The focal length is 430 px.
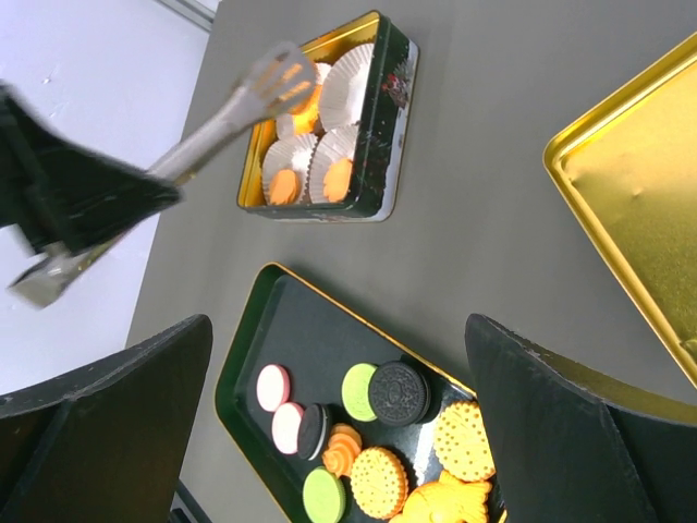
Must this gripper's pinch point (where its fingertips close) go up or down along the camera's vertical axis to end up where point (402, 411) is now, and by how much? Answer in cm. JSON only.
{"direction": "down", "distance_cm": 8.3}

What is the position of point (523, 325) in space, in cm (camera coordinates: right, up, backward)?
(11.3, -3.9, -27.4)

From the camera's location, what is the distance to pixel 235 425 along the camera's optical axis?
0.450m

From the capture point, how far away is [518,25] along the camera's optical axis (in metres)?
0.319

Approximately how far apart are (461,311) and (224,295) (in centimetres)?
33.2

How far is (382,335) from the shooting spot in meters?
0.324

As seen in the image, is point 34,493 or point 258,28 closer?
point 34,493

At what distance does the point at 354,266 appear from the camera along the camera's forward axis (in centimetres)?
39.1

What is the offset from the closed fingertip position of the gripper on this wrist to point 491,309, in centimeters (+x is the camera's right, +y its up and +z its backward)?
(10.2, -1.1, -14.2)

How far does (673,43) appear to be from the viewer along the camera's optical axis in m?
0.245

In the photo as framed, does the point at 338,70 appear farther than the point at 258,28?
No

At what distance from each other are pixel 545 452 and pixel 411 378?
21.6 cm

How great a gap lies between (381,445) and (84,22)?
0.771m

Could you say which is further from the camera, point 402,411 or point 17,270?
point 17,270

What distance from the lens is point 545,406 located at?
91mm

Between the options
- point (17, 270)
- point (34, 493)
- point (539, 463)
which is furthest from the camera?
point (17, 270)

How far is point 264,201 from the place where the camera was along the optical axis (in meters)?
0.475

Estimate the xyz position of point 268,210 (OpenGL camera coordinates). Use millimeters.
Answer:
(-79, 53, -422)

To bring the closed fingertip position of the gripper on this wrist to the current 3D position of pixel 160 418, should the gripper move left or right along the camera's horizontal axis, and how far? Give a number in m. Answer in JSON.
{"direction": "left", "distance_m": 0.044}

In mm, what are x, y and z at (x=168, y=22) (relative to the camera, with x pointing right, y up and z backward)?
(-322, 434, -754)

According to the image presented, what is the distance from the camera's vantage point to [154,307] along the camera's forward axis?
69.0cm

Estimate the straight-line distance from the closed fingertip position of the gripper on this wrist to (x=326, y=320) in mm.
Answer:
251

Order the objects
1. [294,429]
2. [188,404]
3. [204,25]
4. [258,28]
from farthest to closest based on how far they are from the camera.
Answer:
[204,25], [258,28], [294,429], [188,404]

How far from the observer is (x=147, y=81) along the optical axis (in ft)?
2.454

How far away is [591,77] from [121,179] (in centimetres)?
31.4

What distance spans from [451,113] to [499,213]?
10.1 centimetres

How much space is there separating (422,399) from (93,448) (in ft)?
0.805
